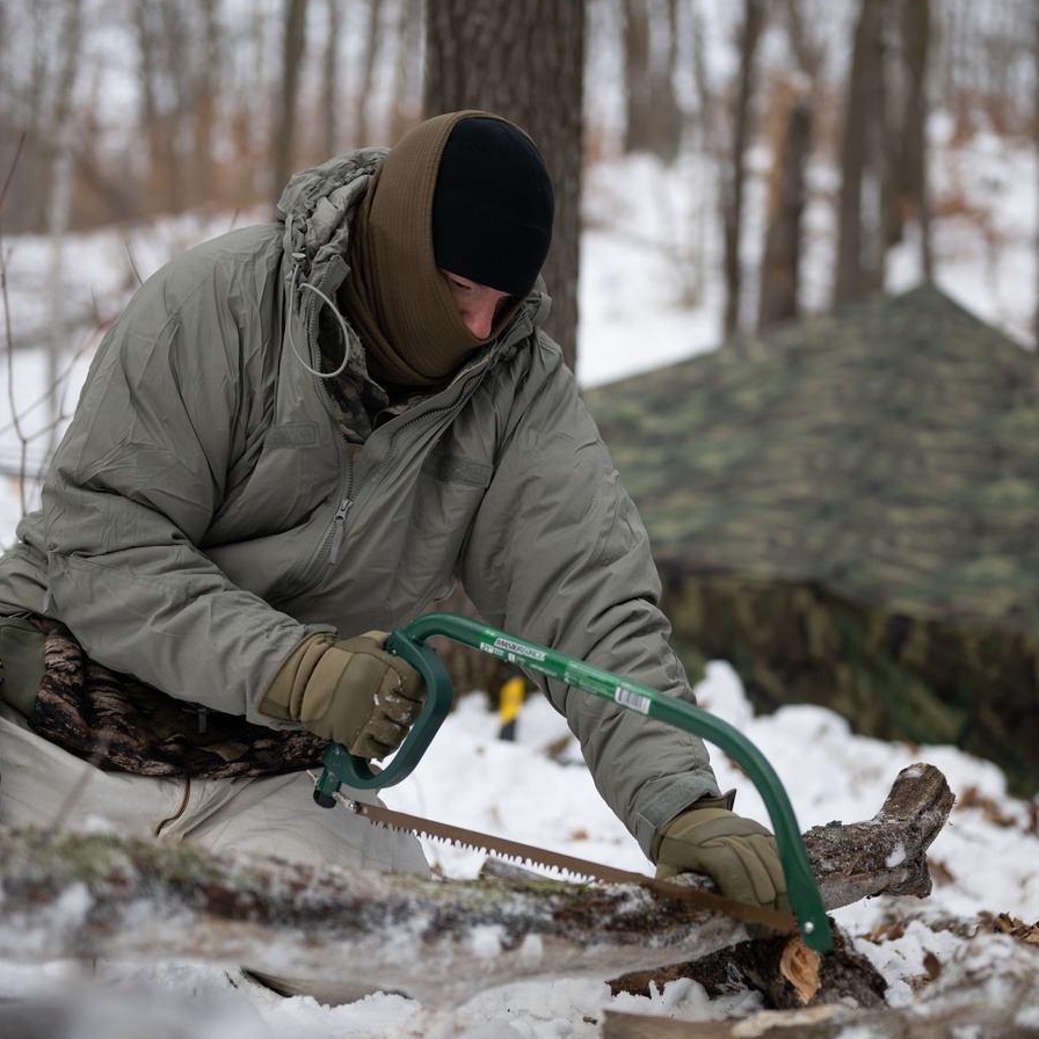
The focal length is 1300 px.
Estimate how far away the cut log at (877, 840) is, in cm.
254.5
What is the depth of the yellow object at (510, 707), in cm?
459.8
